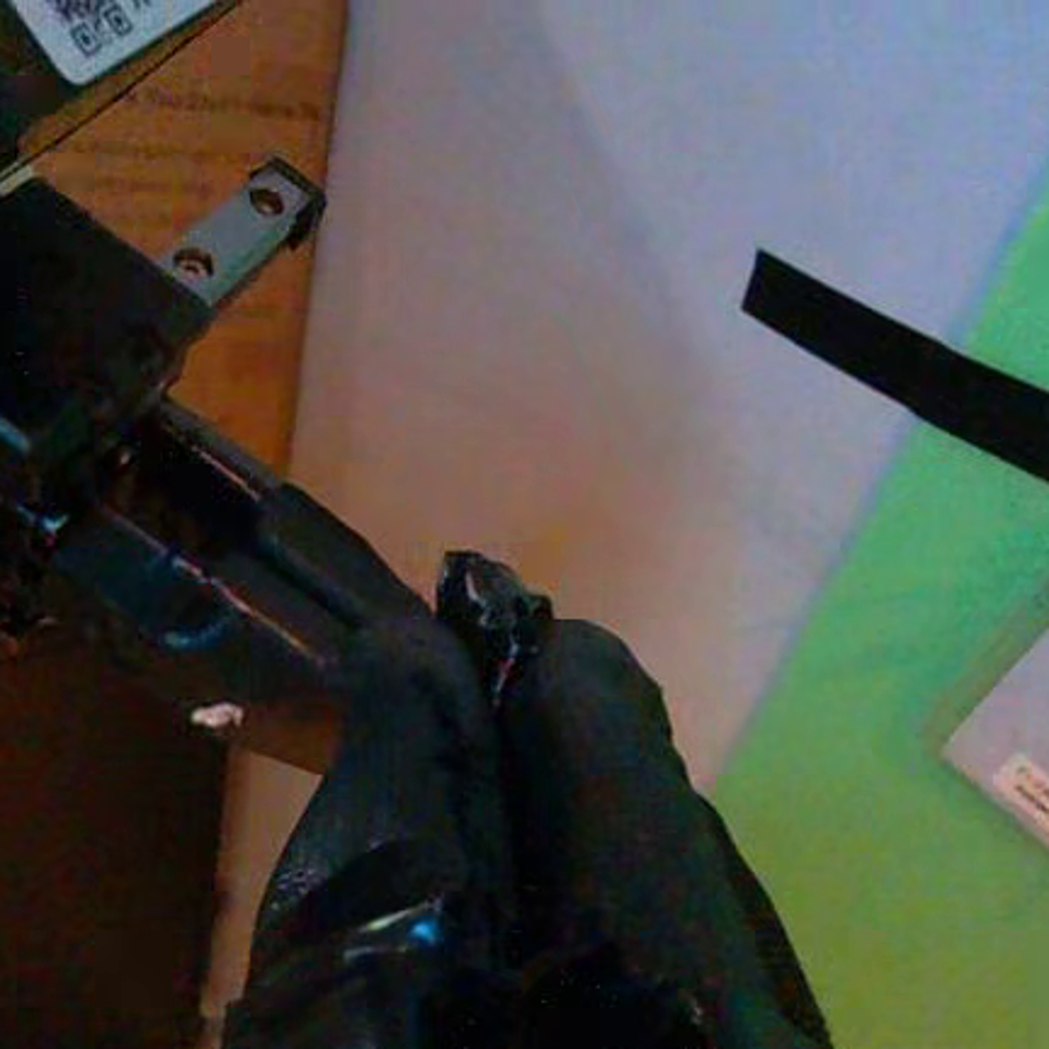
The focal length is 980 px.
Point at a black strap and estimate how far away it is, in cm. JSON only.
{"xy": [996, 411], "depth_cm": 23.8}
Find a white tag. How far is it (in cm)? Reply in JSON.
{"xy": [1023, 780], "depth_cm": 23.9}
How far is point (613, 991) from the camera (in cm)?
5.9
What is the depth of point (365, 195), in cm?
46.6
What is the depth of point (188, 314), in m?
0.126
